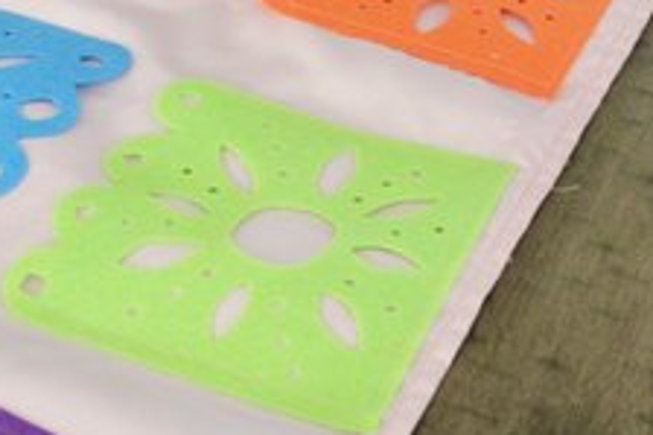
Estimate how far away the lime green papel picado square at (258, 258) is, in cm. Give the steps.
Opposite edges: (66, 197), (429, 332)
True span ~ 15.8 cm
Span in the image = sqrt((429 - 66)**2 + (332 - 197)**2) = 387 px
Focal length ~ 1840 px
Depth = focal length * true span / span in the image = 1840 * 15.8 / 387 = 75.1 cm
